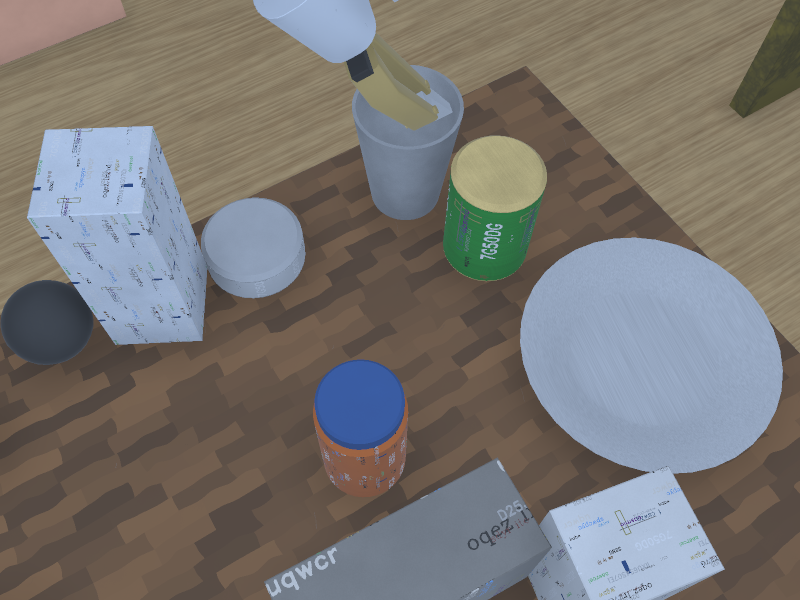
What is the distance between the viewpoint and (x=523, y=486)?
1.960 ft

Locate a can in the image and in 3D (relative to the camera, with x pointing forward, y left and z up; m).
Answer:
(253,247), at (0.657, 0.122, 0.044)

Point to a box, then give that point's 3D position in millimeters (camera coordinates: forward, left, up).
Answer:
(121, 232), at (511, 180, 44)

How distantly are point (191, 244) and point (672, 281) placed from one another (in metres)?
0.40

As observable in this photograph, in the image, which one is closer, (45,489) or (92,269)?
(92,269)

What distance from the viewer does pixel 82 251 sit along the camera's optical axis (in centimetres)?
52.7

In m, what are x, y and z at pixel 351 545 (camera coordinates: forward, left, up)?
(0.475, 0.029, -0.147)

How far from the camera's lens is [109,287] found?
570 millimetres

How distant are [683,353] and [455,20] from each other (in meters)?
1.28

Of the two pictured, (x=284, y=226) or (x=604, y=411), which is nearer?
(x=604, y=411)

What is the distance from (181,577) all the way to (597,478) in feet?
1.03

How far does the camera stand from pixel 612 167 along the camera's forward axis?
0.75m

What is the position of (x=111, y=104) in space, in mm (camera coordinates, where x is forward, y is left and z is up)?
(1613, 588, 399)

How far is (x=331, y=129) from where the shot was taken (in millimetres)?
1588

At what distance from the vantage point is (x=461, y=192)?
1.959 ft

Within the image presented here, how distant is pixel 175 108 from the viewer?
1610 mm

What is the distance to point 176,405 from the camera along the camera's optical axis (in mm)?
626

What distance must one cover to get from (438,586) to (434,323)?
9.79 inches

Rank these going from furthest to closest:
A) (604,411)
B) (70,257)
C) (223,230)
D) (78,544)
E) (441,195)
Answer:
(441,195)
(223,230)
(604,411)
(78,544)
(70,257)
